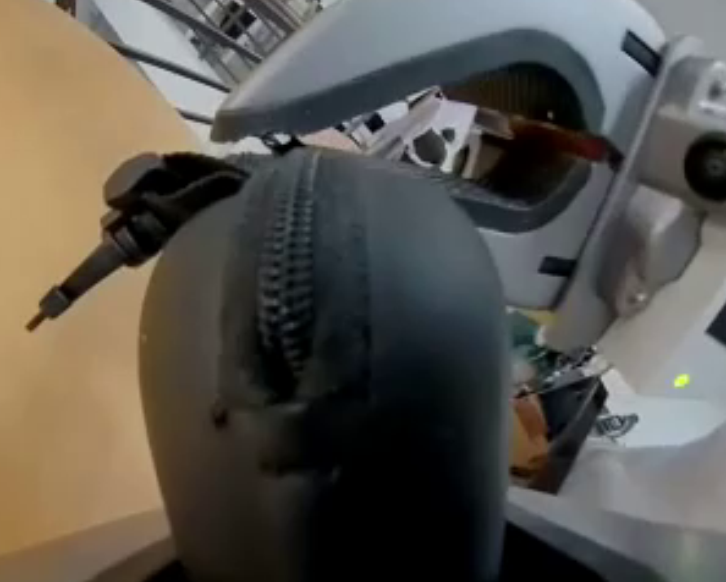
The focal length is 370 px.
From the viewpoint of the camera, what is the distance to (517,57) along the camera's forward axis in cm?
7.5

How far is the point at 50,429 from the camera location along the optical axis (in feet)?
0.60

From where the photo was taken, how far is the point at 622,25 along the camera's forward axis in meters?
0.07

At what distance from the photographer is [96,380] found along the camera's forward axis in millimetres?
229

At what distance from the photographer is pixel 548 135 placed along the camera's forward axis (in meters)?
0.10

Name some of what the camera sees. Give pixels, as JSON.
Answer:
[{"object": "dark grey glasses case", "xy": [331, 426]}]

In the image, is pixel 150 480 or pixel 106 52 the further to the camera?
pixel 106 52

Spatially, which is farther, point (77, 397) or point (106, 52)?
point (106, 52)

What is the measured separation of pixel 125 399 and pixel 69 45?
0.58 m

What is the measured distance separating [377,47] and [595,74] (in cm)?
5.7

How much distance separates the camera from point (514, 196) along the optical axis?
0.10 metres

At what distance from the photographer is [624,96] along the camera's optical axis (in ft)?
0.27

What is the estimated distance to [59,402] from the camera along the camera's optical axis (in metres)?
0.20

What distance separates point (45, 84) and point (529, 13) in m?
0.55

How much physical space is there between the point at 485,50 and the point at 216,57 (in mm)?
3907

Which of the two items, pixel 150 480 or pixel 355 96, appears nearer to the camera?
pixel 355 96

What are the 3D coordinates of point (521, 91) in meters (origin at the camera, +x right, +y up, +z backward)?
(0.043, 0.055, -0.091)

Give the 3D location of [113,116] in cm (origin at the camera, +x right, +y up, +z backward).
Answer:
(-34.4, 24.9, -43.4)
